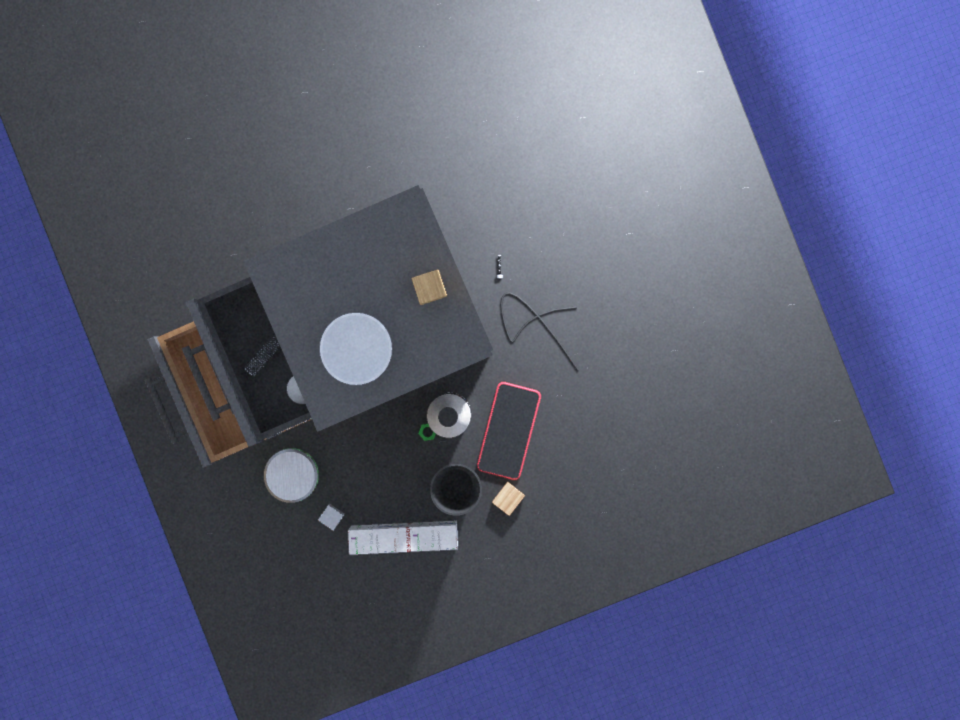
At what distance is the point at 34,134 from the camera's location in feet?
10.82

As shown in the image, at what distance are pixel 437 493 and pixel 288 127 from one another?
632 mm

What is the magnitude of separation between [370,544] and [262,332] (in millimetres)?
529

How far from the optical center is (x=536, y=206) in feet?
10.82

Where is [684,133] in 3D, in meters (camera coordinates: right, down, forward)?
(0.327, -0.362, 3.297)

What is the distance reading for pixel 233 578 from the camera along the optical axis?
3300 mm

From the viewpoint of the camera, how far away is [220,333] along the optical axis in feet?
9.09

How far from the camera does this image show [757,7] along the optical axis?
13.673 feet

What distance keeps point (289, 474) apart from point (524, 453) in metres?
0.38

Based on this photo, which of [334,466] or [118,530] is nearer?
[334,466]

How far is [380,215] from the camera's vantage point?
2.70 m

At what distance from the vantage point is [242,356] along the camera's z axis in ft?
9.24

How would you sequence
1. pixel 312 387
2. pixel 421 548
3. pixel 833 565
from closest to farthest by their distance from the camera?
pixel 312 387
pixel 421 548
pixel 833 565

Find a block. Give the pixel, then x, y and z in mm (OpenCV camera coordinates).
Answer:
[331,517], at (-236, 250, 3270)

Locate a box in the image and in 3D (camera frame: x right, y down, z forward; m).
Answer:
(403, 537), at (-0.119, 0.277, 3.214)

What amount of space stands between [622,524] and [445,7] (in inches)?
34.42

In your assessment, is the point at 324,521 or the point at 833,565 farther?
the point at 833,565

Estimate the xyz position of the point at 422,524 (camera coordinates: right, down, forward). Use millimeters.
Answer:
(-91, 260, 3255)

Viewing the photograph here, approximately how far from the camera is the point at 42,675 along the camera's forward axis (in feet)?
13.69
